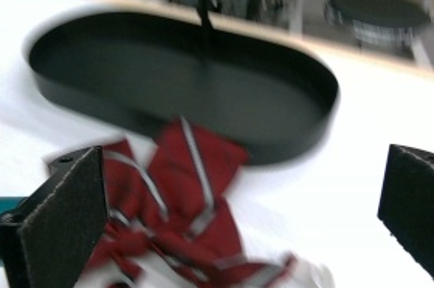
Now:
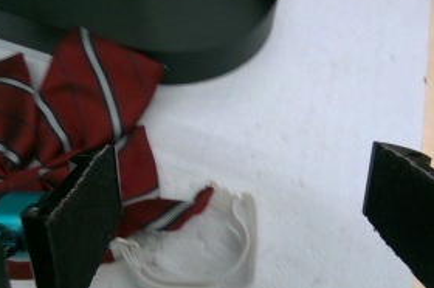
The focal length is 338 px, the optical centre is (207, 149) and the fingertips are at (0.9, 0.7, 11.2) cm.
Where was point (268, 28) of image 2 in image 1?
[329, 129]
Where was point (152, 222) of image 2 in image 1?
[242, 279]
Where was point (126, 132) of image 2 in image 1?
[215, 205]
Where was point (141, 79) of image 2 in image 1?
[230, 162]
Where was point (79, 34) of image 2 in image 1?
[180, 122]
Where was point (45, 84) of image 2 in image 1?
[150, 161]
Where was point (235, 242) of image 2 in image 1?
out of view
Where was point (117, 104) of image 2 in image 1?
[209, 181]
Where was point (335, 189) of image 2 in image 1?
[397, 262]
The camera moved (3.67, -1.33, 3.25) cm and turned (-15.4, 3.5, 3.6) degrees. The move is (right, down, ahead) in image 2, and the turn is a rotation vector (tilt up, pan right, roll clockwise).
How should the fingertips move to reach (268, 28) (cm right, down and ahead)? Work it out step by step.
Match in image 1: (329, 129)
Lens distortion: small
With the camera's turn undone = (329, 129) rotated by (15.4, -3.5, -3.6) degrees = (308, 28)
Shift in x = 308 - 268 = 40 px
Pixels from centre = 308 - 207 = 101 px
Depth = (focal length · move right - pixels from centre · move ahead) / shift = (338 · 3.67 - 101 · 3.25) / 40 = (1240.46 - 328.25) / 40 = 912.21 / 40 = 22.8 cm
Right of the camera = (x - centre x) · depth / focal length = (268 - 207) · 22.8 / 338 = 4.1 cm
Down from the camera = (y - centre y) · depth / focal length = (28 - 149) · 22.8 / 338 = -8.2 cm
Offset = (right, down, depth) - fingertips = (4.1, -8.2, 22.8) - (0.9, 0.7, 11.2) = (3.2, -8.9, 11.6) cm
Between the fingers? no
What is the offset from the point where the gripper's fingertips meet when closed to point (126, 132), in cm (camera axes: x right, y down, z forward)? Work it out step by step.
Match in image 1: (215, 205)
Lens distortion: small
With the camera's turn undone = (215, 205) rotated by (15.4, -3.5, -3.6) degrees = (195, 114)
Shift in x = 195 - 126 = 69 px
Pixels from centre = 195 - 207 = -12 px
Depth = (focal length · move right - pixels from centre · move ahead) / shift = (338 · 3.67 - (-12) · 3.25) / 69 = (1240.46 - (-39)) / 69 = 1279.46 / 69 = 18.5 cm
Right of the camera = (x - centre x) · depth / focal length = (126 - 207) · 18.5 / 338 = -4.4 cm
Down from the camera = (y - centre y) · depth / focal length = (132 - 149) · 18.5 / 338 = -0.9 cm
Offset = (right, down, depth) - fingertips = (-4.4, -0.9, 18.5) - (0.9, 0.7, 11.2) = (-5.3, -1.6, 7.3) cm
Between the fingers? no
